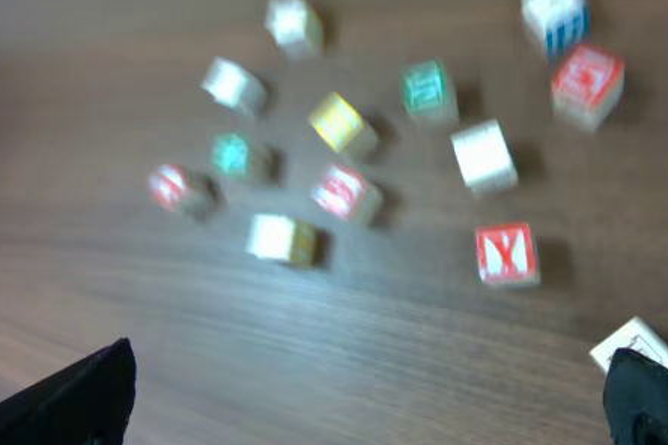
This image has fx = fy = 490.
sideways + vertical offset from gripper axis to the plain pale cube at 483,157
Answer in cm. Move 6.8 centimeters right and 3.3 centimeters down.
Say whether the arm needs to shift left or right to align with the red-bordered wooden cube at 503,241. Right.
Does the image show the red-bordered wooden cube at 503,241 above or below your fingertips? In the image, the red-bordered wooden cube at 503,241 is above the fingertips.
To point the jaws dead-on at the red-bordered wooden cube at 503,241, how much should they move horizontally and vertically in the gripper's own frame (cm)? Go 7.5 centimeters right and 7.0 centimeters down.
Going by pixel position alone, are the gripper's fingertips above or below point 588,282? The gripper's fingertips appear below point 588,282 in the picture.
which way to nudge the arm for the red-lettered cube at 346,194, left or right Hmm, left.
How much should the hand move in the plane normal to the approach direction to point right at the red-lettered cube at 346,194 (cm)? It's 1.7 centimeters left and 6.8 centimeters down.
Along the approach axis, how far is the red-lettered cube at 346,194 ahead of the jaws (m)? 0.230 meters.
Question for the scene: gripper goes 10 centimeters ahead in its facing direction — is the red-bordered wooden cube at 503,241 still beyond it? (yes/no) yes
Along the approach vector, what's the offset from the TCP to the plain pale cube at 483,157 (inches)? Around 8.3 inches to go.
